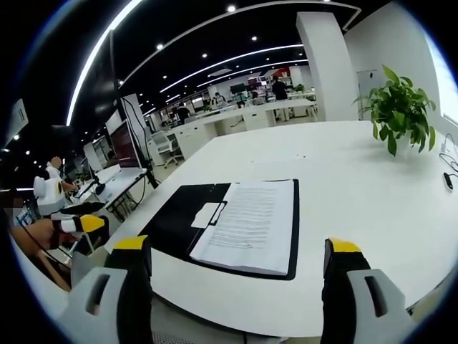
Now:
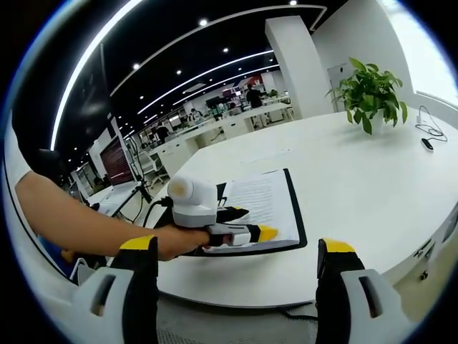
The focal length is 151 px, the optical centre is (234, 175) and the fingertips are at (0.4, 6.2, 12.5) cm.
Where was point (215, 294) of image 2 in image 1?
[201, 304]
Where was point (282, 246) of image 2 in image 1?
[269, 274]
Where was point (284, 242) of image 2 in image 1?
[271, 270]
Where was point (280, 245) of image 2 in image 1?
[267, 272]
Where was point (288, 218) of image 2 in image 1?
[282, 244]
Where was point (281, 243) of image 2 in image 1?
[268, 270]
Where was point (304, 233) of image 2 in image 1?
[295, 265]
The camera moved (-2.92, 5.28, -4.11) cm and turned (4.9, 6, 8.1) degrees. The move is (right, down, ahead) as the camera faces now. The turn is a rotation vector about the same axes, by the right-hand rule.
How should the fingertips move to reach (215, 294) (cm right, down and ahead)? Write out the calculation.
Match in image 1: (201, 304)
Lens distortion: too large to triangulate
Estimated depth ≈ 21.6 cm
Right of the camera ≈ -3.7 cm
Down from the camera ≈ 21.9 cm
Offset = (right, down, depth) − fingertips = (-3.7, 21.9, 21.6) − (0.4, 6.2, 12.5) = (-4.1, 15.7, 9.1) cm
Between the fingers? no
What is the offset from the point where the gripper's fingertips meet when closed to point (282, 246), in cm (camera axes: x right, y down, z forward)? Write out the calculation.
Match in image 1: (269, 274)
Lens distortion: too large to triangulate
Estimated depth ≈ 26.5 cm
Right of the camera ≈ 9.4 cm
Down from the camera ≈ 14.0 cm
Offset = (right, down, depth) − fingertips = (9.4, 14.0, 26.5) − (0.4, 6.2, 12.5) = (9.0, 7.8, 14.0) cm
Between the fingers? no
